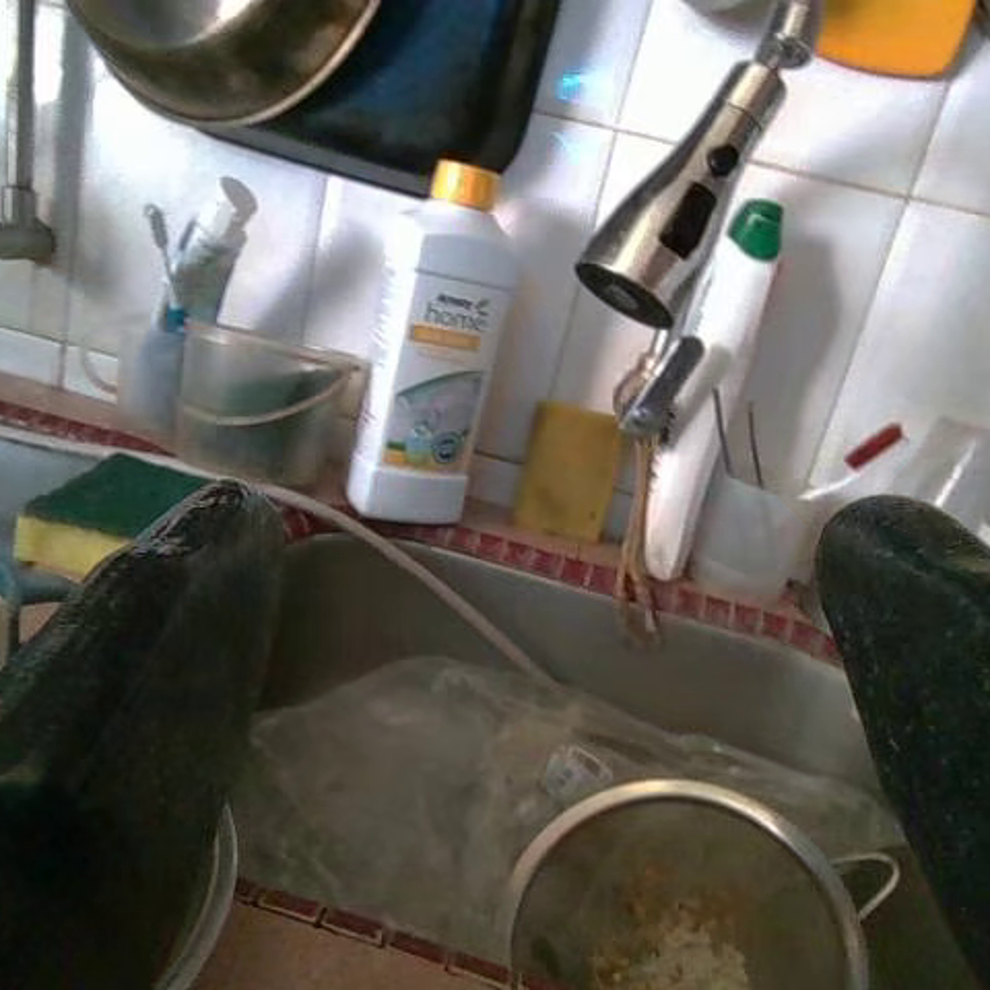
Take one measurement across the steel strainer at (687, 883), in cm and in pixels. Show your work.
Actual size ~ 16.2 cm
Endpoints: (510, 883), (842, 883)
Size in pixels = 842 - 510 = 332 px
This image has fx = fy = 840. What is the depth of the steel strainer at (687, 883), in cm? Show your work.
Distance from the camera = focal length * actual size / size in pixels = 840 * 16.2 / 332 = 41.0 cm
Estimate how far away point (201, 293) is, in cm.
56.1
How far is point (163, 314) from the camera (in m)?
0.560
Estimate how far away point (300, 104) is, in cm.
52.6
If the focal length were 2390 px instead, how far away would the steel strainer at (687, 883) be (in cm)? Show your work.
Distance from the camera = focal length * actual size / size in pixels = 2390 * 16.2 / 332 = 116.6 cm
